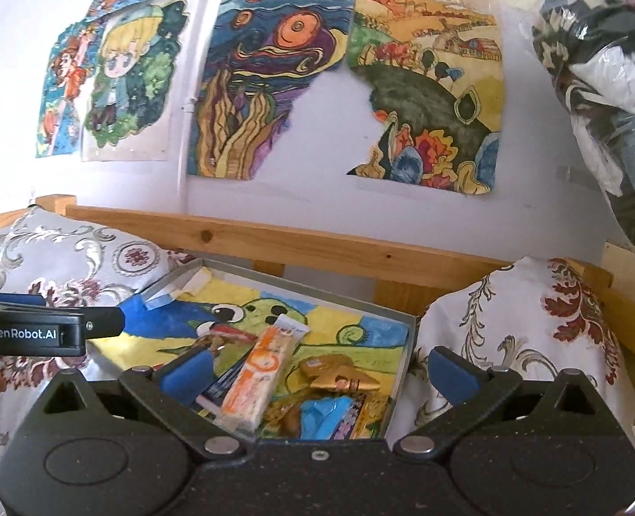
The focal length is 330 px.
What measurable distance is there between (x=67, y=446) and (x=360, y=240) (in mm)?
451

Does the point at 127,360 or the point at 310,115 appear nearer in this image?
the point at 127,360

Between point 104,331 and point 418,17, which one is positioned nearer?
point 104,331

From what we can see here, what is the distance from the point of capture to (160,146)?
56.6 centimetres

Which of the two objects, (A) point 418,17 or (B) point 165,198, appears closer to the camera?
(A) point 418,17

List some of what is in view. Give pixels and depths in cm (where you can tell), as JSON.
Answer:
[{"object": "shallow grey tray", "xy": [299, 283], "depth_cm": 48.0}, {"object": "light blue pack", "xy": [330, 414], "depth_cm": 26.3}, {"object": "dark blue packet", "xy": [228, 383]}, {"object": "orange-and-white bar", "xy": [257, 376], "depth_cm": 30.1}]

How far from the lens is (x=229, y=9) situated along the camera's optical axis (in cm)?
48.3

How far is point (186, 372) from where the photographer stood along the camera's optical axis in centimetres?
10.6

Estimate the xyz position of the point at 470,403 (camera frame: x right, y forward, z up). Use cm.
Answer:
(3.7, 6.9, -3.5)

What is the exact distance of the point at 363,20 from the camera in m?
0.453

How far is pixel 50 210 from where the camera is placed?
54.1cm

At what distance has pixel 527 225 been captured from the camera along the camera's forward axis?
48.2cm

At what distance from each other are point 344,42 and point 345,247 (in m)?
0.343

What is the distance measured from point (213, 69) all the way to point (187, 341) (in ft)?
1.531

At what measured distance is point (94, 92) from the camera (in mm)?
567

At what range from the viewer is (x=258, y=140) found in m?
0.535

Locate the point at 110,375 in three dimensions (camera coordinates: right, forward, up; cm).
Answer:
(-25.4, 33.1, -14.1)

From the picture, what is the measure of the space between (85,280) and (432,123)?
0.569 metres
